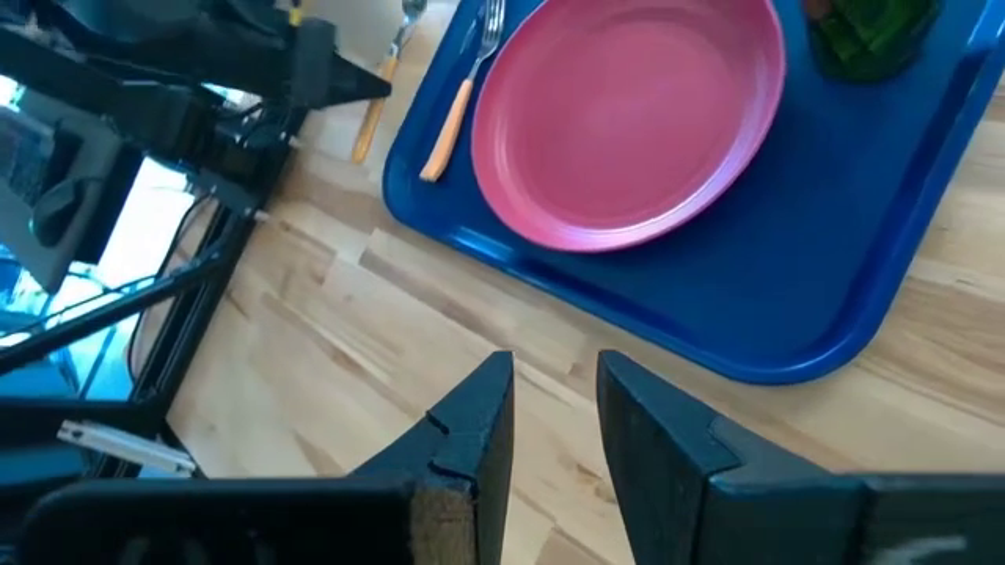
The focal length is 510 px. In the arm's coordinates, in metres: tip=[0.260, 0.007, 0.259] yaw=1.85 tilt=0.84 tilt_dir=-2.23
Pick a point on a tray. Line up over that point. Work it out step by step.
Tray: pixel (759, 289)
Where the gripper would land: (760, 409)
Error right in the picture ≈ 0.009 m
Error up in the picture ≈ 0.080 m
Picture right, in the arm's axes = (cos(yaw), sin(yaw)) = (cos(1.85), sin(1.85)) = (-0.276, 0.961)
Picture up, in the arm's axes = (-sin(yaw), cos(yaw)) = (-0.961, -0.276)
Move = error right × picture right + error up × picture up = 0.009 × (-0.276, 0.961) + 0.080 × (-0.961, -0.276) = (-0.079, -0.013) m
Goal = tip + move = (0.260, 0.007) + (-0.079, -0.013) = (0.181, -0.006) m
Length of the move = √((-0.079)² + (-0.013)²) = 0.080 m
Lined up already (within 0.02 m)? 0.080 ≥ 0.02, so no
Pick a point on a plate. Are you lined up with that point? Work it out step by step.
Plate: pixel (630, 99)
Where the gripper would land: (760, 409)
Error right in the picture ≈ -0.065 m
Error up in the picture ≈ 0.250 m
Picture right, in the arm's axes = (cos(yaw), sin(yaw)) = (cos(1.85), sin(1.85)) = (-0.276, 0.961)
Picture up, in the arm's axes = (-sin(yaw), cos(yaw)) = (-0.961, -0.276)
Move = error right × picture right + error up × picture up = -0.065 × (-0.276, 0.961) + 0.250 × (-0.961, -0.276) = (-0.222, -0.131) m
Goal = tip + move = (0.260, 0.007) + (-0.222, -0.131) = (0.038, -0.124) m
Length of the move = √((-0.222)² + (-0.131)²) = 0.258 m
Lined up (within 0.02 m)? 0.258 ≥ 0.02, so no
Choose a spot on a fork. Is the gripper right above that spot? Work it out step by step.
Fork: pixel (437, 162)
Where the gripper would land: (760, 409)
Error right in the picture ≈ -0.262 m
Error up in the picture ≈ 0.247 m
Picture right, in the arm's axes = (cos(yaw), sin(yaw)) = (cos(1.85), sin(1.85)) = (-0.276, 0.961)
Picture up, in the arm's axes = (-sin(yaw), cos(yaw)) = (-0.961, -0.276)
Move = error right × picture right + error up × picture up = -0.262 × (-0.276, 0.961) + 0.247 × (-0.961, -0.276) = (-0.165, -0.320) m
Goal = tip + move = (0.260, 0.007) + (-0.165, -0.320) = (0.095, -0.313) m
Length of the move = √((-0.165)² + (-0.320)²) = 0.360 m
Lined up (within 0.02 m)? 0.360 ≥ 0.02, so no
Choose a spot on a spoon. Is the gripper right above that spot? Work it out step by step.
Spoon: pixel (371, 118)
Where the gripper would land: (760, 409)
Error right in the picture ≈ -0.263 m
Error up in the picture ≈ 0.249 m
Picture right, in the arm's axes = (cos(yaw), sin(yaw)) = (cos(1.85), sin(1.85)) = (-0.276, 0.961)
Picture up, in the arm's axes = (-sin(yaw), cos(yaw)) = (-0.961, -0.276)
Move = error right × picture right + error up × picture up = -0.263 × (-0.276, 0.961) + 0.249 × (-0.961, -0.276) = (-0.167, -0.321) m
Goal = tip + move = (0.260, 0.007) + (-0.167, -0.321) = (0.093, -0.314) m
Length of the move = √((-0.167)² + (-0.321)²) = 0.362 m
Lined up (within 0.02 m)? 0.362 ≥ 0.02, so no
